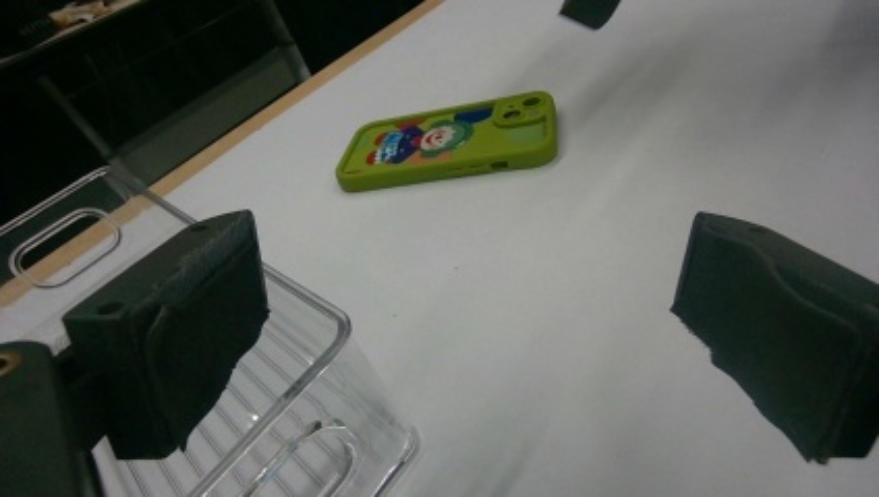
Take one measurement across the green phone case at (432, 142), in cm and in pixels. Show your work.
Actual span ≈ 14.9 cm
Edges: (344, 155), (553, 126)
Span in pixels = √((553 − 344)² + (155 − 126)²) = 211 px
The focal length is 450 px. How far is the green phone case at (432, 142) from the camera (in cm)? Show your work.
Depth = focal length × actual span / span in pixels = 450 × 14.9 / 211 = 31.8 cm
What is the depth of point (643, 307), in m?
0.186
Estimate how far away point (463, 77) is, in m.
0.402
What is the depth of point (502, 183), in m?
0.273
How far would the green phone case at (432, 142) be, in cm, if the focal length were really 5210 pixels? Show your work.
Depth = focal length × actual span / span in pixels = 5210 × 14.9 / 211 = 367.9 cm
